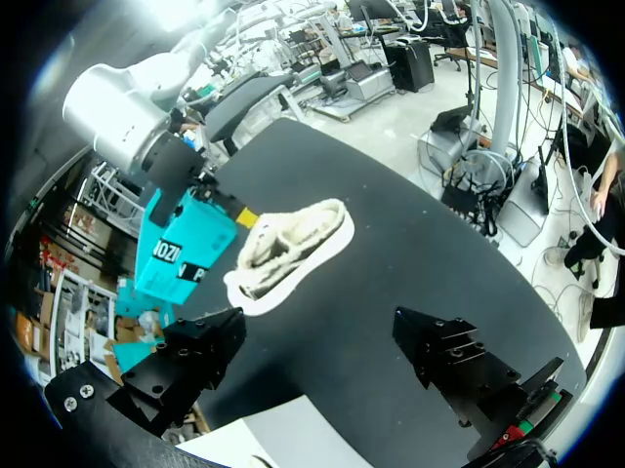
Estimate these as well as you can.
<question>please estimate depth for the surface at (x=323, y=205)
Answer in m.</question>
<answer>Around 0.341 m.</answer>
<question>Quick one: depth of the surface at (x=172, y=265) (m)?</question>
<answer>0.398 m or so.</answer>
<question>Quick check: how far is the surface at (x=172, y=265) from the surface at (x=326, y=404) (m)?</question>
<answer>Approximately 0.434 m.</answer>
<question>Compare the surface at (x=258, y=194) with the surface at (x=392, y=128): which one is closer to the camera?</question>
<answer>The surface at (x=258, y=194) is nearer the lens.</answer>
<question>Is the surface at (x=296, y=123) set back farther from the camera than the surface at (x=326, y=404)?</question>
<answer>Yes.</answer>
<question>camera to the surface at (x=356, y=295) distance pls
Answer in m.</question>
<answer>The depth is 0.300 m.</answer>
